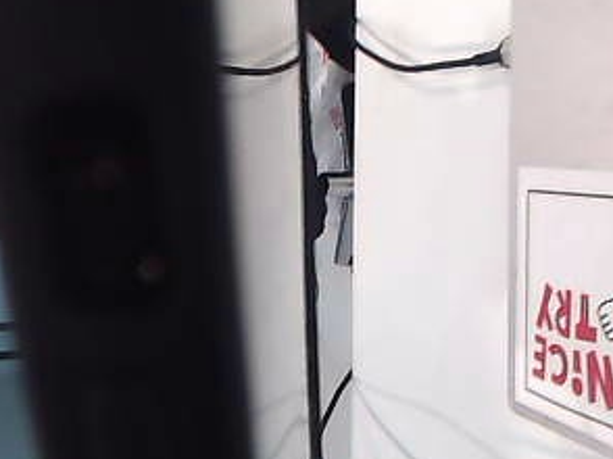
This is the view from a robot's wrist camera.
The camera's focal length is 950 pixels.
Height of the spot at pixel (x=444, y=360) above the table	0.0 centimetres.
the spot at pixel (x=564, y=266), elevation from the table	1.8 centimetres.
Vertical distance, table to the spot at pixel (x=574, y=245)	1.8 centimetres.
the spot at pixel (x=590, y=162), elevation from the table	1.9 centimetres.
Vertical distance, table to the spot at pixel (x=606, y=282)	1.8 centimetres.
